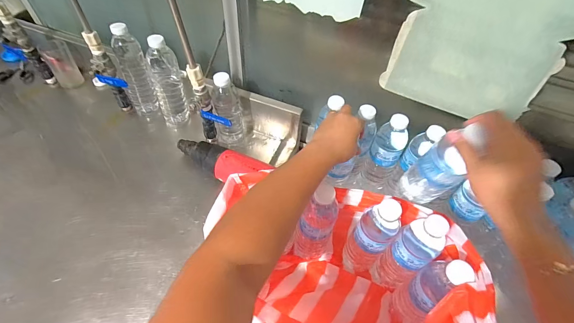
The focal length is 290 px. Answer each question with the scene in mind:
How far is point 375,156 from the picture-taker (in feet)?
1.949

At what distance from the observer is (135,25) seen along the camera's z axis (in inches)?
27.93

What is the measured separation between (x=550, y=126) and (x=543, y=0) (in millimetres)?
478

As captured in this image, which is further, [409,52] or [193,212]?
[193,212]

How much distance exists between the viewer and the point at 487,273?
14.50 inches

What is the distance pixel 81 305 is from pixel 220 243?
0.390m

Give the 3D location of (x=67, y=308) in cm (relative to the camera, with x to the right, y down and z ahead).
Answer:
(-35.1, 23.4, 46.6)

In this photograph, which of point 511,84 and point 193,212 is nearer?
point 511,84

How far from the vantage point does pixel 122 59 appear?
2.075 ft

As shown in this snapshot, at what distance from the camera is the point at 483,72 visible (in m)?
0.461

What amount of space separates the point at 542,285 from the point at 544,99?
603mm

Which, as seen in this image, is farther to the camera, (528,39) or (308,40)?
(308,40)

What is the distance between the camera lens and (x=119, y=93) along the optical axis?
2.314ft

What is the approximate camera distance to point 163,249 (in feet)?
1.756

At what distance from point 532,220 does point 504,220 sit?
0.026m

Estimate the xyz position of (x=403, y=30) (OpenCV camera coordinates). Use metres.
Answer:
(0.187, -0.211, 0.469)

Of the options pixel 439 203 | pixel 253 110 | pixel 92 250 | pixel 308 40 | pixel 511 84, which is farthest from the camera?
pixel 308 40

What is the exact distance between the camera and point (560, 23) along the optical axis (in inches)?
14.92

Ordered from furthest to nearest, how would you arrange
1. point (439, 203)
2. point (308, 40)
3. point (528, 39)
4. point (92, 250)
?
point (308, 40) > point (439, 203) > point (92, 250) > point (528, 39)

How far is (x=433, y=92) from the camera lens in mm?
519

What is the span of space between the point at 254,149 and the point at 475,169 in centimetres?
46.6

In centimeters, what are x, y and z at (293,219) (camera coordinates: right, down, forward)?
(0.7, 6.3, 31.9)

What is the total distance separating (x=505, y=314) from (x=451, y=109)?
0.367 metres
